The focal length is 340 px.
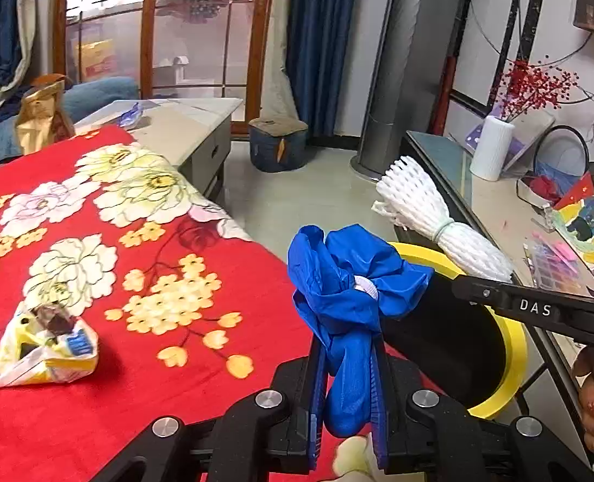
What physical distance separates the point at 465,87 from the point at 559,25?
75.2cm

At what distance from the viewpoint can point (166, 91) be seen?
214.3 centimetres

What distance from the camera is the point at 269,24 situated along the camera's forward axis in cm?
177.6

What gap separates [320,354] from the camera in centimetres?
9.5

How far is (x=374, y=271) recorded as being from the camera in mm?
110

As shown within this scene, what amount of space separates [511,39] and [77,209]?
156.5 cm

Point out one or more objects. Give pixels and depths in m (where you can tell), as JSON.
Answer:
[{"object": "yellow wrapper", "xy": [42, 354]}, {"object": "red flowered cloth", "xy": [72, 400], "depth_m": 0.172}, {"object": "netting", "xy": [444, 231], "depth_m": 0.239}, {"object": "crumpled blue plastic bag", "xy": [351, 291], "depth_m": 0.098}, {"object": "grey coffee table", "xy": [186, 128], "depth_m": 1.074}, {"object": "blue stool", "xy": [278, 144], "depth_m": 1.694}]

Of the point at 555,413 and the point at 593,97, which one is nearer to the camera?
the point at 555,413

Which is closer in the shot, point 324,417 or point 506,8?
point 324,417

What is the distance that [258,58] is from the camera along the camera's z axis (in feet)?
6.36

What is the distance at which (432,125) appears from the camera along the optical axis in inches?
67.76

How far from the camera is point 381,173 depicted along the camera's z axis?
5.922ft

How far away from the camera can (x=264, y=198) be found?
61.47 inches

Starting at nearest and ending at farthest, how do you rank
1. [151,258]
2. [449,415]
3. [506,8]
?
[449,415], [151,258], [506,8]

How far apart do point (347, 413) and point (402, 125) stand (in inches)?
70.74

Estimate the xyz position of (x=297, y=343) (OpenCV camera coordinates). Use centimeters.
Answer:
(-0.1, 7.3, 23.1)

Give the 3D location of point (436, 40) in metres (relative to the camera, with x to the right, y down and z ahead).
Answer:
(0.676, -1.051, 1.397)

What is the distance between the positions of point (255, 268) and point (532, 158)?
3.531 feet
